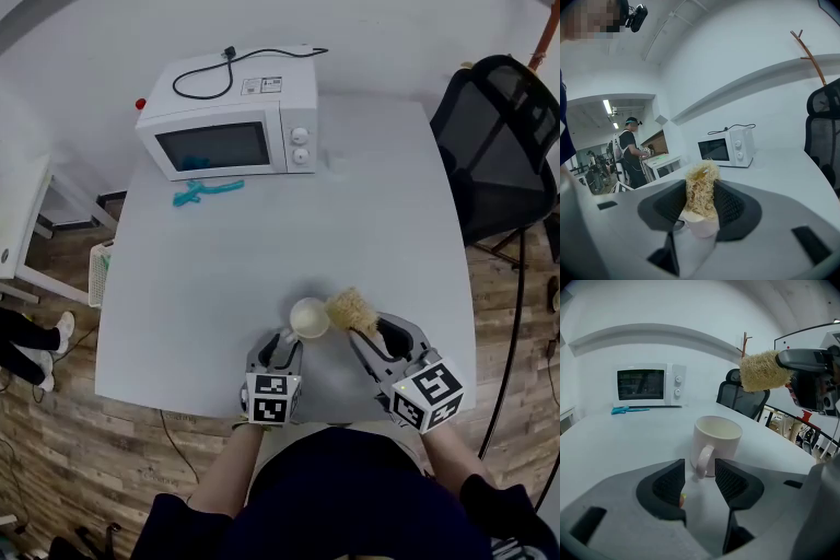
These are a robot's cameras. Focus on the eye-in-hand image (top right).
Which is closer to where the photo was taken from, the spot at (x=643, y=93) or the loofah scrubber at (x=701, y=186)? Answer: loofah scrubber at (x=701, y=186)
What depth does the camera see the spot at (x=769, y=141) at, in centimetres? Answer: 67.7
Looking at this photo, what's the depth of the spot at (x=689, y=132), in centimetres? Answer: 150.5
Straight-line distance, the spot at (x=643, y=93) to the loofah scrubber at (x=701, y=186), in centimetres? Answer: 198.8
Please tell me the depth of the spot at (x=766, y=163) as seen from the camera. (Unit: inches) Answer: 17.2
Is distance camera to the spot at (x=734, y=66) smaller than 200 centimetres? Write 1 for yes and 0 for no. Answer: 1
